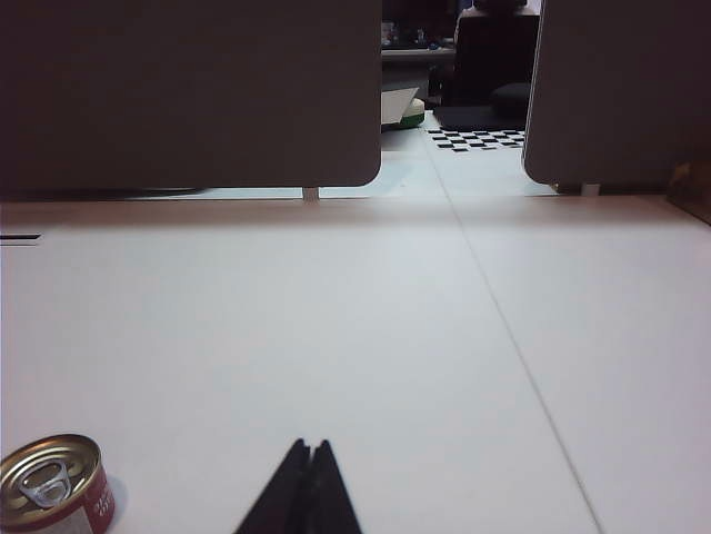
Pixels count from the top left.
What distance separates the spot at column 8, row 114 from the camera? ~666 millimetres.
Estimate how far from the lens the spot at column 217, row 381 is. ~375 millimetres.
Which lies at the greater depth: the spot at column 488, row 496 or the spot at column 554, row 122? The spot at column 554, row 122.
